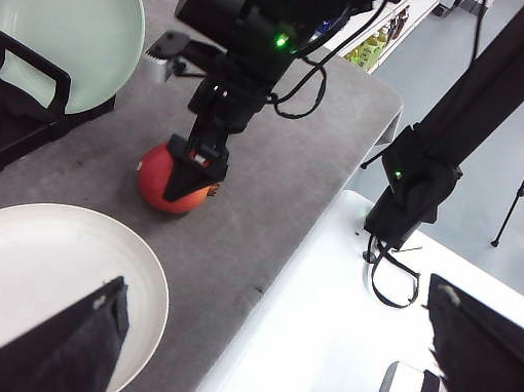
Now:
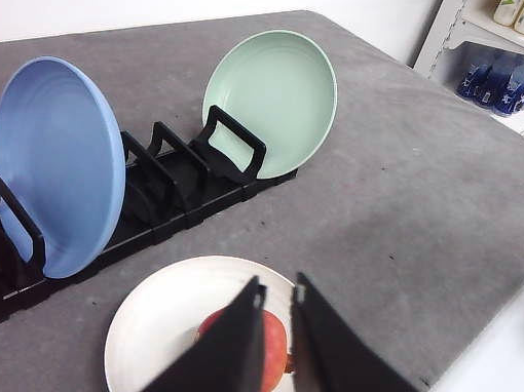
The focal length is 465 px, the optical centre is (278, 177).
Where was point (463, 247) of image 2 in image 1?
[288, 162]
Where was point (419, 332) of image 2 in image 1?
[252, 246]
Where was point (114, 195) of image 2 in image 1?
out of view
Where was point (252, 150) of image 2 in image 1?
[54, 82]
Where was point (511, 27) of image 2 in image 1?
out of view
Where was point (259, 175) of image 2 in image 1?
[67, 110]
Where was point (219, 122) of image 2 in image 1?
[8, 51]
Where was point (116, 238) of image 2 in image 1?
out of view
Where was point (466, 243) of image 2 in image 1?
[291, 158]
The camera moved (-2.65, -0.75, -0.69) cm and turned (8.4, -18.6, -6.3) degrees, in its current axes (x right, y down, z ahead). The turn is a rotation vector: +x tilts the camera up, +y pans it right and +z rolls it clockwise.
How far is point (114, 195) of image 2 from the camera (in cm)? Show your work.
Match in image 1: out of view, so can't triangulate
Estimated depth ≈ 37.4 cm
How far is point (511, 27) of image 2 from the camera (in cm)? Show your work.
Match in image 1: out of view, so can't triangulate
Estimated depth ≈ 154.8 cm
